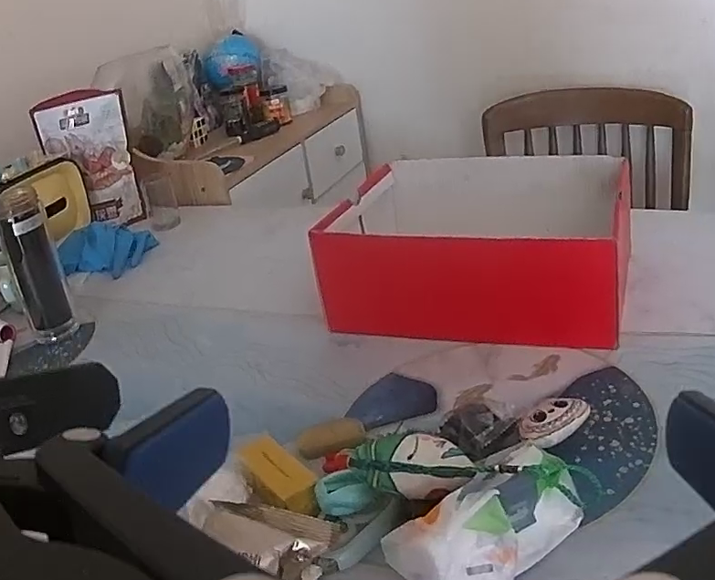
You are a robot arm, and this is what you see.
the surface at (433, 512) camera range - 37 cm
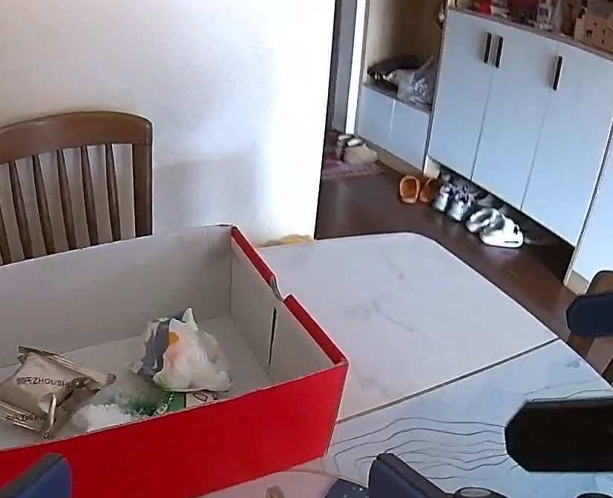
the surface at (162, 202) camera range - 138 cm
